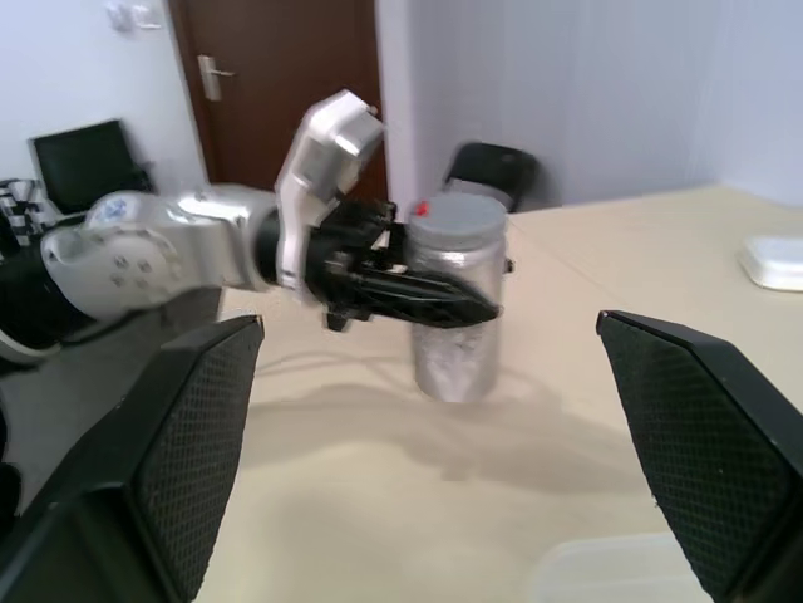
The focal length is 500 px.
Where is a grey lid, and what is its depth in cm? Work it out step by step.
Pixel: (458, 220)
Opposite edges: (408, 221), (506, 221)
Span in pixels = 506 - 408 = 98 px
Physical span ~ 5.2 cm
Depth = focal length * physical span / span in pixels = 500 * 5.2 / 98 = 26.5 cm
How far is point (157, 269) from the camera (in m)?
0.285
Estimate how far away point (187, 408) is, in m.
0.067
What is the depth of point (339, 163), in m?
0.245
